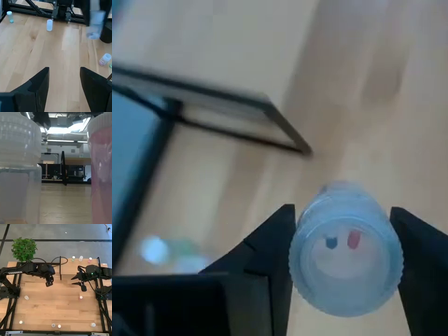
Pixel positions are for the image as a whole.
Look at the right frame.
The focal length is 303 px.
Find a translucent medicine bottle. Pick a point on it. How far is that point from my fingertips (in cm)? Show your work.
Where the fingertips would meet: at (347, 223), depth ≈ 11.0 cm
Translucent medicine bottle: at (344, 251), depth ≈ 8.4 cm
Ahead = object depth - fingertip depth = 8.4 - 11.0 = -2.6 cm
Right of the fingertips ≈ -0.3 cm
Down from the fingertips ≈ 0.3 cm
Distance = √(ahead² + right² + down²) = √((-2.6)² + (-0.3)² + 0.3²) = 2.6 cm
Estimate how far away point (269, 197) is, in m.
0.39
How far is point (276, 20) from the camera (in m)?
0.27
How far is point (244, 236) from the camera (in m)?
0.38
